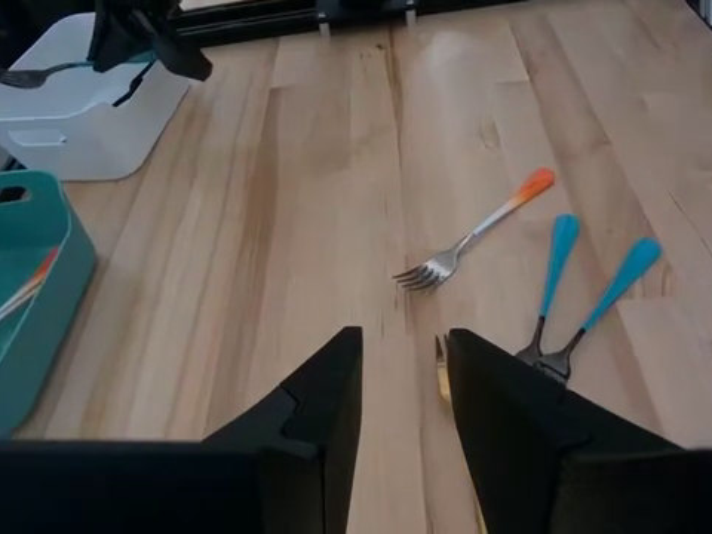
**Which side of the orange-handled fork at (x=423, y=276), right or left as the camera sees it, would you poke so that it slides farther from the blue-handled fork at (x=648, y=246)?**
Right

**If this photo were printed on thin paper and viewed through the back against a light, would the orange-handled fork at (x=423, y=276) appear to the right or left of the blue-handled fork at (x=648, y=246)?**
Right

